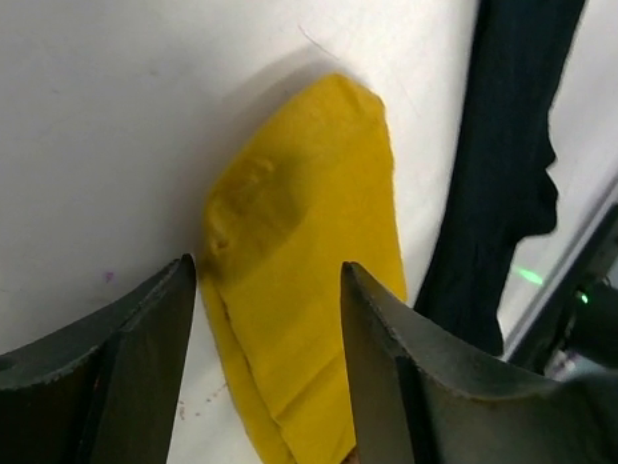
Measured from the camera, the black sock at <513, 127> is 10 inches away.
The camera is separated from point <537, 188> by 11 inches.
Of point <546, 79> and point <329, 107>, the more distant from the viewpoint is point <546, 79>.
